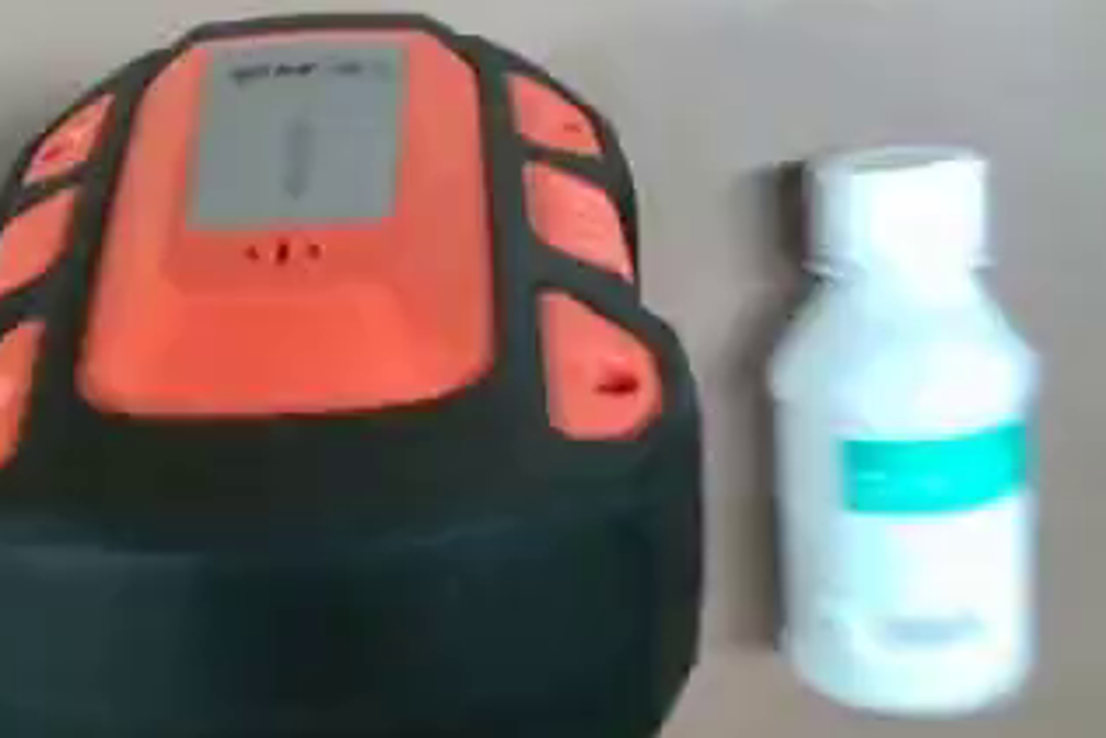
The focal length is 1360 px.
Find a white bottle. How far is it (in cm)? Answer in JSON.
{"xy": [901, 379], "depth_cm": 22.9}
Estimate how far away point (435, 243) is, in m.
0.096
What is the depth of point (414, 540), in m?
0.074
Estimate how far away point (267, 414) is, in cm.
8.2
